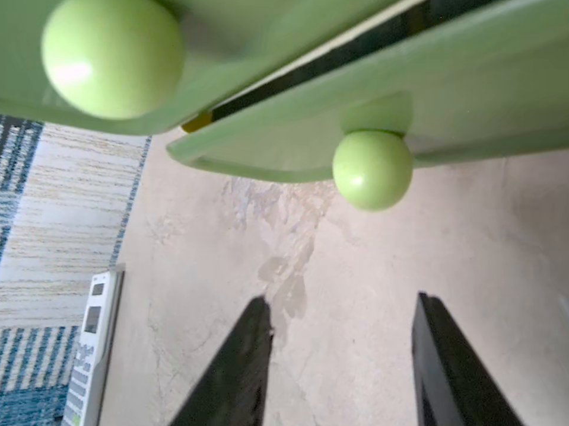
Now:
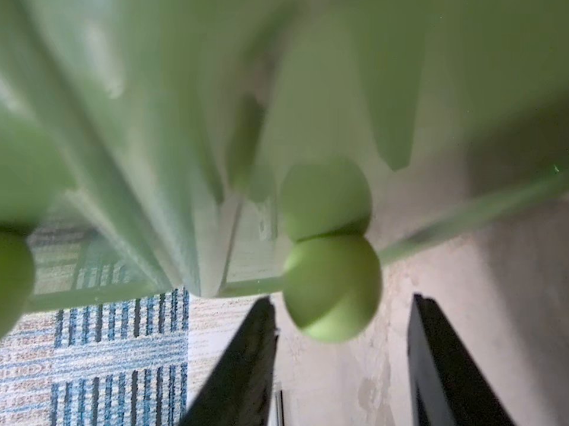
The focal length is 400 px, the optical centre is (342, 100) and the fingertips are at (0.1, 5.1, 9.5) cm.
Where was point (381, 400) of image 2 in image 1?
[292, 272]
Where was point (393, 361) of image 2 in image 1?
[320, 243]
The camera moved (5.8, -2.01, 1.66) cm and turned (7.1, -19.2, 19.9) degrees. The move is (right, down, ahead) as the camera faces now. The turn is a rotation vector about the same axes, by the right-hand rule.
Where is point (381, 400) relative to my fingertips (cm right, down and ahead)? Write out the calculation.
In image 1: (292, 272)
Lens distortion: small
With the camera's turn undone = (292, 272) rotated by (-7.1, 19.2, -19.9) degrees = (505, 326)
Shift in x = 505 - 381 = 124 px
Pixels from centre = 505 - 342 = 163 px
Depth = (focal length * move right - pixels from centre * move ahead) / shift = (400 * 5.8 - 163 * 1.66) / 124 = (2320 - 270.58) / 124 = 2049.42 / 124 = 16.5 cm
Right of the camera: about 1.6 cm
Down from the camera: about 11.6 cm
From the fingertips = (right, down, depth) - fingertips = (1.6, 11.6, 16.5) - (0.1, 5.1, 9.5) = (1.5, 6.5, 7.0) cm
Between the fingers? no
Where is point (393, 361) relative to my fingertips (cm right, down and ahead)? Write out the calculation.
In image 1: (320, 243)
Lens distortion: small
With the camera's turn undone = (320, 243) rotated by (-7.1, 19.2, -19.9) degrees = (524, 286)
Shift in x = 524 - 393 = 131 px
Pixels from centre = 524 - 342 = 182 px
Depth = (focal length * move right - pixels from centre * move ahead) / shift = (400 * 5.8 - 182 * 1.66) / 131 = (2320 - 302.12) / 131 = 2017.88 / 131 = 15.4 cm
Right of the camera: about 2.0 cm
Down from the camera: about 9.4 cm
From the fingertips = (right, down, depth) - fingertips = (2.0, 9.4, 15.4) - (0.1, 5.1, 9.5) = (1.9, 4.3, 5.9) cm
Between the fingers? no
